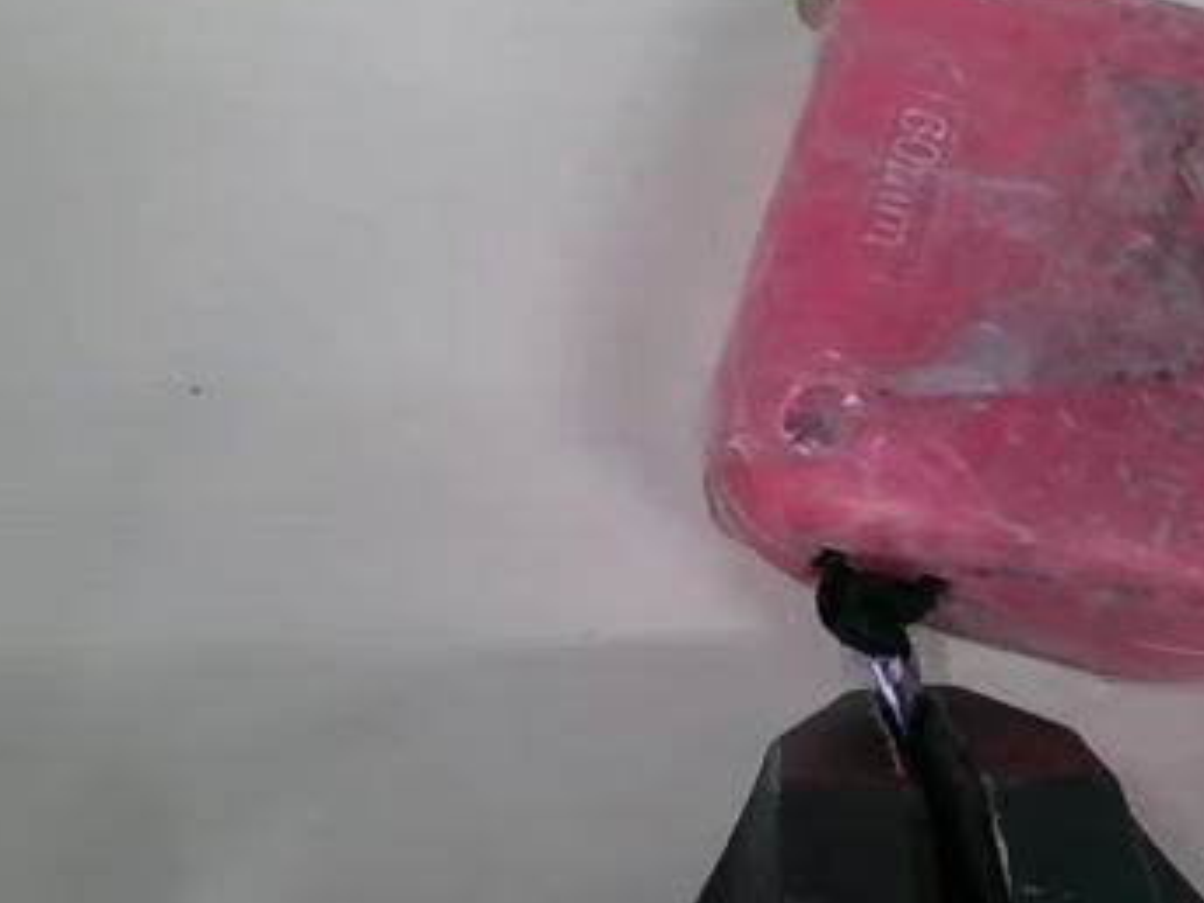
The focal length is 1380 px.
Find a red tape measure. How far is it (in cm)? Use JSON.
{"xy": [1121, 428], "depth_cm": 9.2}
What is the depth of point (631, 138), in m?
0.11
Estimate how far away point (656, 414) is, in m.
0.10
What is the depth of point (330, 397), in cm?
10.2
